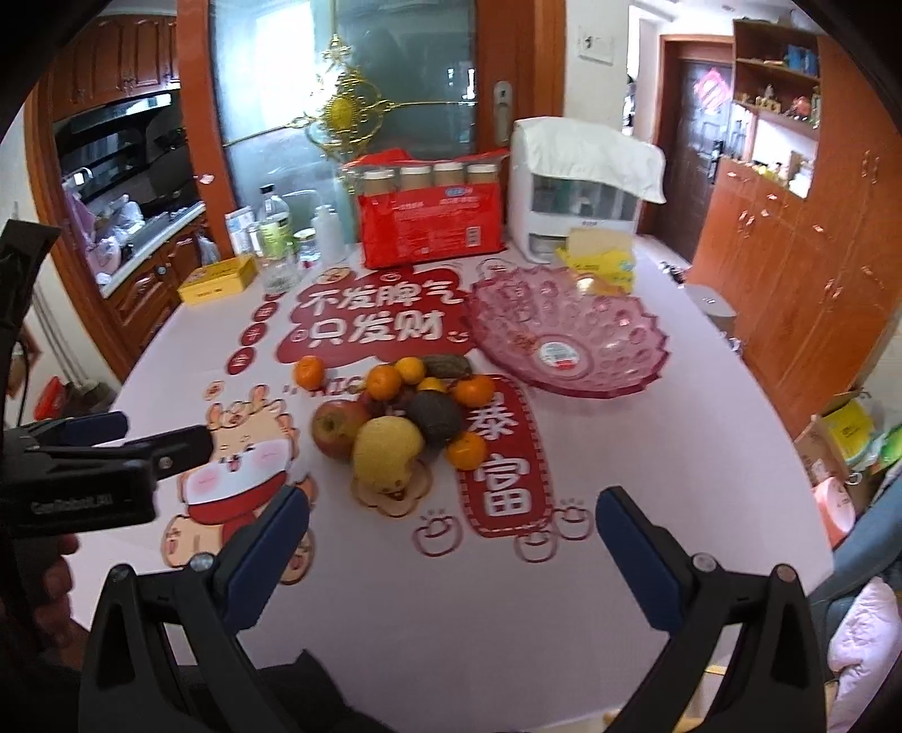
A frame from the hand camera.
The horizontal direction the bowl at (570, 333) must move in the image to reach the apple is left.
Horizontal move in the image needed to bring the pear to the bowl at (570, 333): right.
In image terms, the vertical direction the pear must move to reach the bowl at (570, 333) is up.
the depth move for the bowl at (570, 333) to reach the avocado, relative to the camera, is closer
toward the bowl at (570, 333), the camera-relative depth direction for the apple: farther
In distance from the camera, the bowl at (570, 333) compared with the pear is farther.
